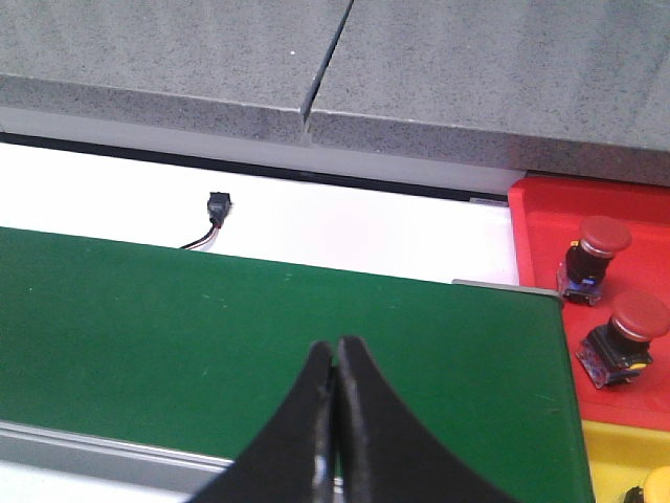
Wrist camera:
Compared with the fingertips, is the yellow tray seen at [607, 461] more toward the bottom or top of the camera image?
bottom
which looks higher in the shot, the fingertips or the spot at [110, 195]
the spot at [110, 195]
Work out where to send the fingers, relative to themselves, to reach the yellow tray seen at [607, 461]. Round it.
right 7 inches / down 8 inches / forward 7 inches
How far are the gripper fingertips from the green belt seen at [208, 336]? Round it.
10 inches
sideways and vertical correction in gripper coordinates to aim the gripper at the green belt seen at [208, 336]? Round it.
left 3 inches / down 4 inches
